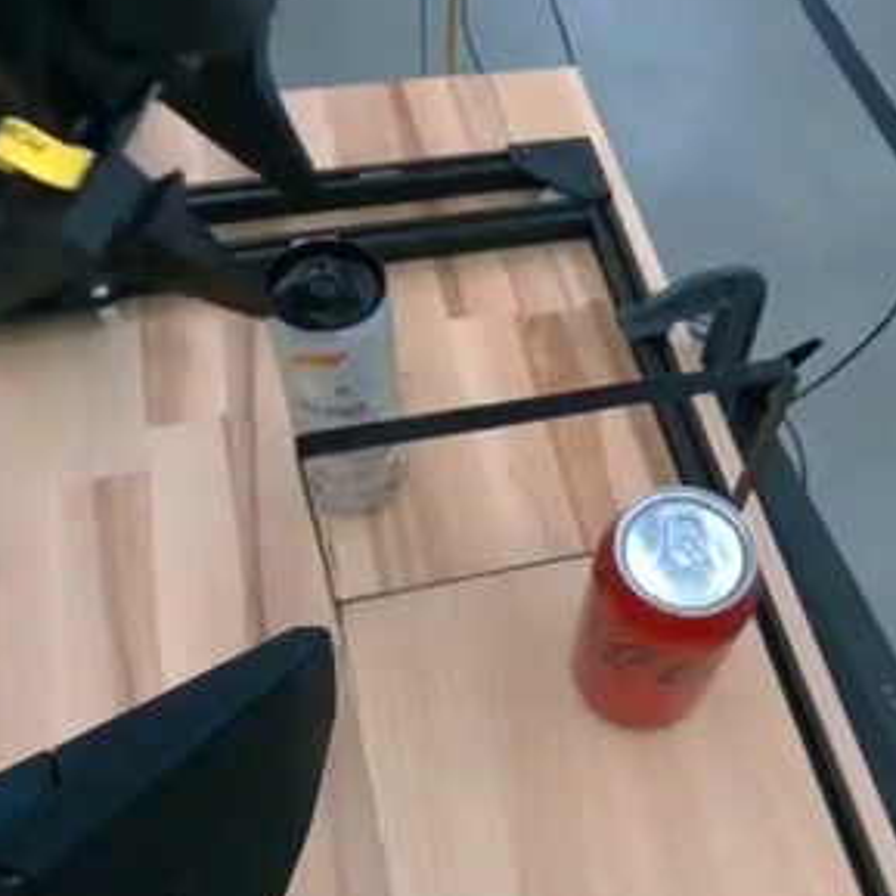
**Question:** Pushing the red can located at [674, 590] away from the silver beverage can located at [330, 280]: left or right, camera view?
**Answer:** right

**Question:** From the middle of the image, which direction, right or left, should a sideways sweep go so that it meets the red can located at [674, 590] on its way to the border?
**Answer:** right

